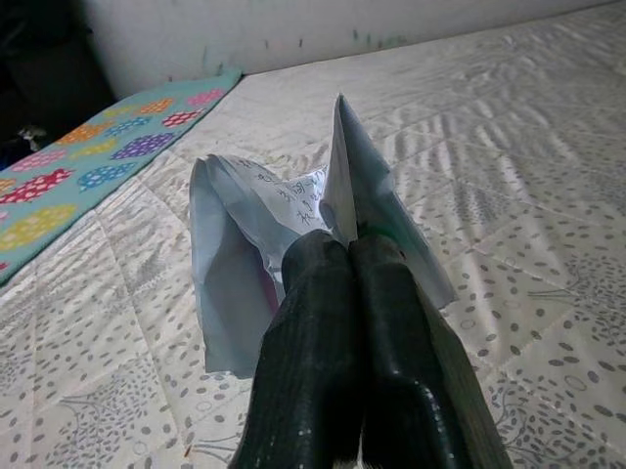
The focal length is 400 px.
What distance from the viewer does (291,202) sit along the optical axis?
0.393 feet

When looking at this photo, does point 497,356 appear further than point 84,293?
No

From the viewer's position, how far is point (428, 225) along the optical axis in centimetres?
42.8

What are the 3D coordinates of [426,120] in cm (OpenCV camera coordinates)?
(19.8, -19.1, 67.8)

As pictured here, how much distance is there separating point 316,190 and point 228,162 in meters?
0.028

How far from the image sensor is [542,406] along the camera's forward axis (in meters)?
0.244

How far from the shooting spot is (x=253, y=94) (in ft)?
3.703

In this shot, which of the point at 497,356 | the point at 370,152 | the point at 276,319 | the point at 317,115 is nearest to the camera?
the point at 276,319

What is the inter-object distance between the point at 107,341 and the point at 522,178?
485 mm

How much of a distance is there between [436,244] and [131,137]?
0.874 metres

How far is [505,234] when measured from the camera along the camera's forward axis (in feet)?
1.274

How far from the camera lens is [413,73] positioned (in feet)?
3.087

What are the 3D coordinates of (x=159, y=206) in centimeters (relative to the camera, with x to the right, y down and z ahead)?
(-23.9, -4.1, 62.7)

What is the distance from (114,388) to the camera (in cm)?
33.4

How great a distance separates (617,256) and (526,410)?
0.178 metres

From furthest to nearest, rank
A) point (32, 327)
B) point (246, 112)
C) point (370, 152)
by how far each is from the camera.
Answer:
point (246, 112) > point (32, 327) > point (370, 152)

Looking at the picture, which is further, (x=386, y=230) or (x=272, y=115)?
(x=272, y=115)

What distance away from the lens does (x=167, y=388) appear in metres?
0.319

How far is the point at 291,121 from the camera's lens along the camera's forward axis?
836 mm

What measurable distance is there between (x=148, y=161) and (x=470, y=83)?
68.4 cm

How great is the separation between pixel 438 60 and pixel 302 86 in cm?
35.7

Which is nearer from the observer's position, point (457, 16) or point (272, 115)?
point (272, 115)

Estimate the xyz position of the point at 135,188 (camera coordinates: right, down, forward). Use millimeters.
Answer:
(-322, -81, 726)
